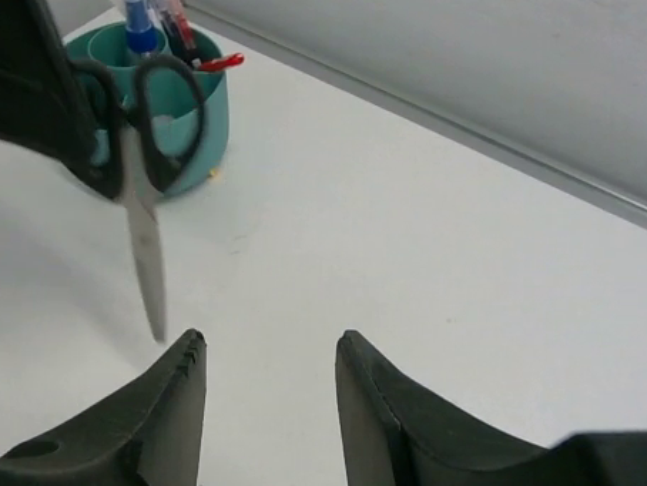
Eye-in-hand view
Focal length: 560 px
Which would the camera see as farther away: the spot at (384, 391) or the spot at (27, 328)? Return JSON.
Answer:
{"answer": "spot at (27, 328)"}
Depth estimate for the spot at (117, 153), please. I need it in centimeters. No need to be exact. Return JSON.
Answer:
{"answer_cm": 22}
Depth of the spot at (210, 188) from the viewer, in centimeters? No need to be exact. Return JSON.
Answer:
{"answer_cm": 50}
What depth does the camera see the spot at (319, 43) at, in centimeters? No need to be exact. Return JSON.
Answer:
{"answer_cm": 67}
